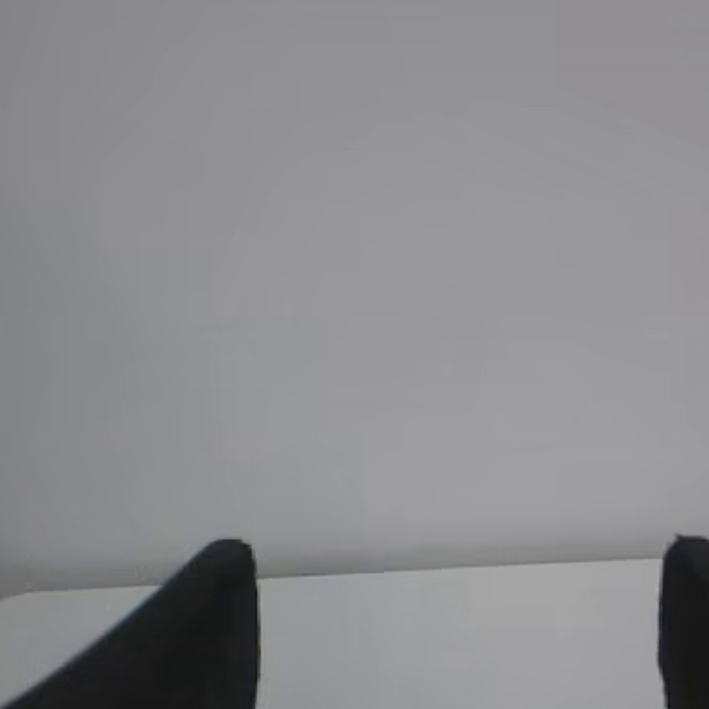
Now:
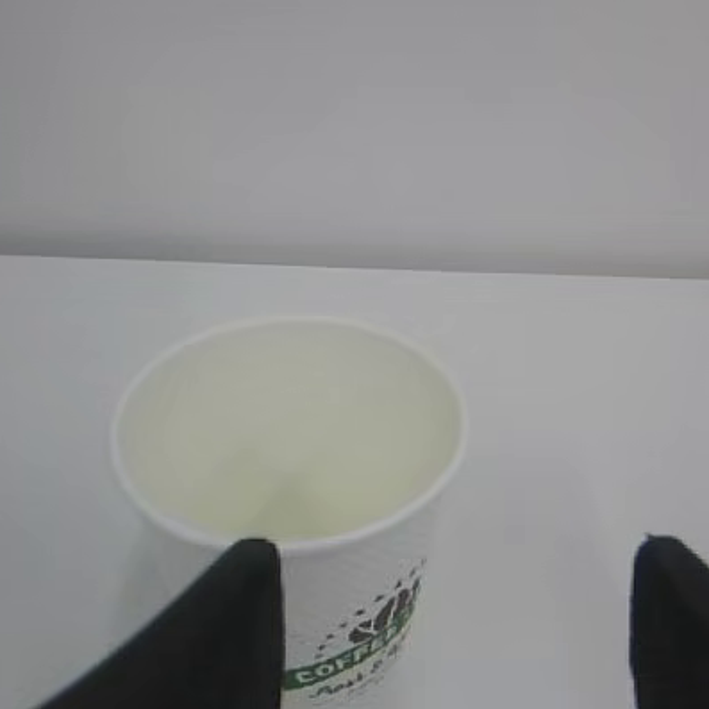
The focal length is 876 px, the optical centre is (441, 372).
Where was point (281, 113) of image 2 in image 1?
[436, 459]
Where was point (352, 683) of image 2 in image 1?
out of view
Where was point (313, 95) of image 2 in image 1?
[462, 445]
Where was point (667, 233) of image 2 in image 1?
out of view
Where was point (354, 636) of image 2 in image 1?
out of view
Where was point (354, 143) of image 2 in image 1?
[496, 473]
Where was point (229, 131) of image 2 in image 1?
[396, 474]
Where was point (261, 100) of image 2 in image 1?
[421, 453]
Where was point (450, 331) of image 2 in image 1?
[591, 637]
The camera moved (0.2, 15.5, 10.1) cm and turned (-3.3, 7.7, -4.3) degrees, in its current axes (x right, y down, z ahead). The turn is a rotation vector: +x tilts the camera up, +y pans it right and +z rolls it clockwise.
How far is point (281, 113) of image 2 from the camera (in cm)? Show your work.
Match in image 1: (436, 459)
Lens distortion: small
Corrected for the turn = (436, 459) rotated by (3.3, -7.7, 4.3) degrees = (313, 404)
Parallax in y = 404 - 113 = 291 px
Pixels from centre = 404 - 372 = 32 px
Depth = (focal length * move down - pixels from centre * move ahead) / parallax = (876 * 15.5 - 32 * 10.1) / 291 = (13578 - 323.2) / 291 = 13254.8 / 291 = 45.5 cm
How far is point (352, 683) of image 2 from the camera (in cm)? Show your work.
Match in image 1: out of view, so can't triangulate
Estimated depth ≈ 23.6 cm
